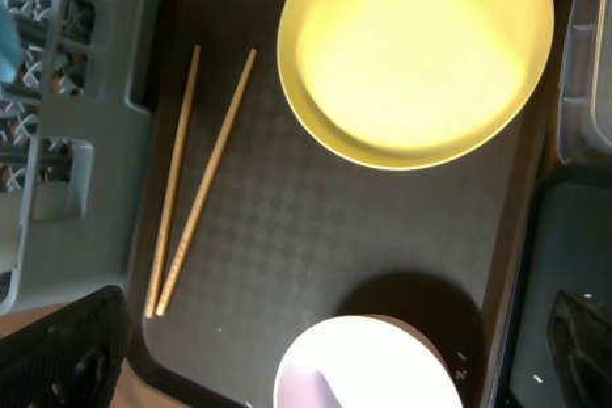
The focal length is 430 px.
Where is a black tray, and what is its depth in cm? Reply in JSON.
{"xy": [586, 252], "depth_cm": 25.7}
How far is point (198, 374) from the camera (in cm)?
35.2
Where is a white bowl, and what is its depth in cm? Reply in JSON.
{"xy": [361, 362], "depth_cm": 29.8}
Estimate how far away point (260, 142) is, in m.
0.342
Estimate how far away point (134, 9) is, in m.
0.352
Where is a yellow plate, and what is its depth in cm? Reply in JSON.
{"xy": [417, 25], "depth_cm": 30.0}
